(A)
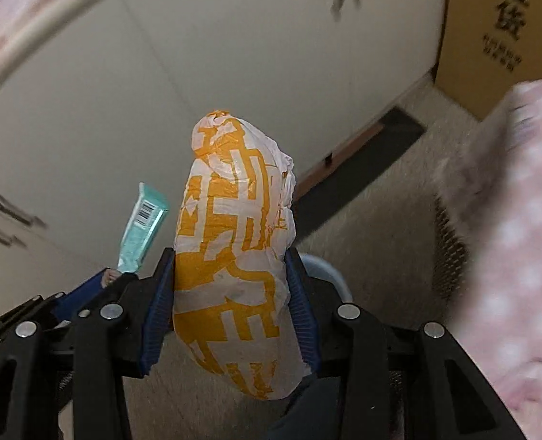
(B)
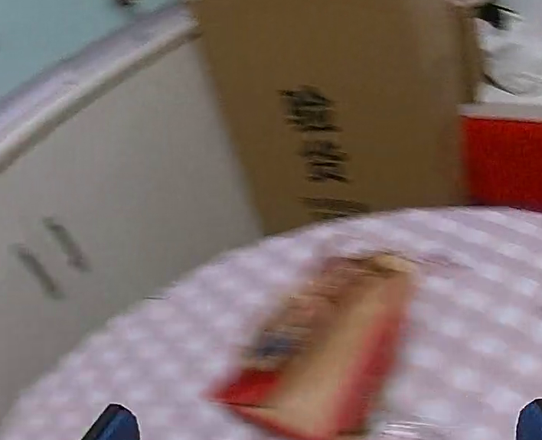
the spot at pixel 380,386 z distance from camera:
223 mm
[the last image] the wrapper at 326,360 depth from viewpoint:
206 mm
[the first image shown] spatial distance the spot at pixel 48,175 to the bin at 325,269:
526 mm
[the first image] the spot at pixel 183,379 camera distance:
791 mm
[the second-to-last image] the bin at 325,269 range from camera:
569 mm
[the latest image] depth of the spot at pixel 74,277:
776 mm
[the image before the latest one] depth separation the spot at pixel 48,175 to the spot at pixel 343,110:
380 mm
